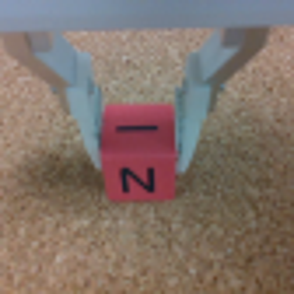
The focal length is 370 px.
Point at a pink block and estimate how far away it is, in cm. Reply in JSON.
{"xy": [138, 148], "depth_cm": 16.4}
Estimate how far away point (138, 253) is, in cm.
17.0
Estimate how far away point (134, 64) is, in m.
0.261
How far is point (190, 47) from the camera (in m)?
0.273
